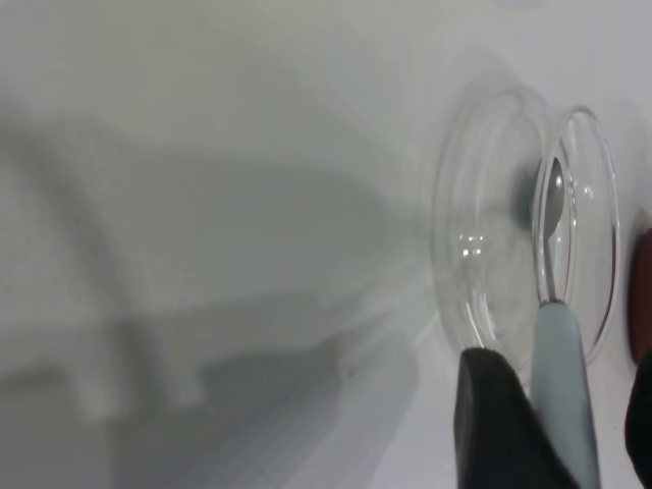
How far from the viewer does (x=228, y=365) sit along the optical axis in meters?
0.11

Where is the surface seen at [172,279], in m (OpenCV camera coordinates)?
(-0.025, 0.004, 0.097)

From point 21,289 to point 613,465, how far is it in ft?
0.97

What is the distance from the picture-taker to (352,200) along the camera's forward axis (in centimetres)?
13.4

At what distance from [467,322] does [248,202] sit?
3.60 inches

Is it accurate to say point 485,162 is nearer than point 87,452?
No

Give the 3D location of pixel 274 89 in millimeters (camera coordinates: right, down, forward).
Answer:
(-11, -30, 114)

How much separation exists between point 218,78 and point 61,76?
0.03 m

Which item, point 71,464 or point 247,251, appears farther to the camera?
point 247,251

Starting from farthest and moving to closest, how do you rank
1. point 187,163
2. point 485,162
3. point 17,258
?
point 485,162, point 187,163, point 17,258

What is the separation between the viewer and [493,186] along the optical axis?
190 mm

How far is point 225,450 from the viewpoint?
0.352 feet

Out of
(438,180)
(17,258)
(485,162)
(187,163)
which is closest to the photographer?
(17,258)

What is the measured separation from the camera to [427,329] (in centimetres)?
16.1

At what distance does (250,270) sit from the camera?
0.362 ft

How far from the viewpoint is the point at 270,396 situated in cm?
11.5

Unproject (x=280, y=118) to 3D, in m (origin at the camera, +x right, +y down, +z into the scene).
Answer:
(-0.010, -0.025, 0.115)

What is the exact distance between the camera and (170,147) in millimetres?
96

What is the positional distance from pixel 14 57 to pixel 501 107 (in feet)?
0.48

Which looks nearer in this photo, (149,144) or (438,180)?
(149,144)

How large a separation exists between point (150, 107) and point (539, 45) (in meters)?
0.16

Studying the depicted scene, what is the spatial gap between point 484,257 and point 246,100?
0.335ft

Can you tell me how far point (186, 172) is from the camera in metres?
0.10
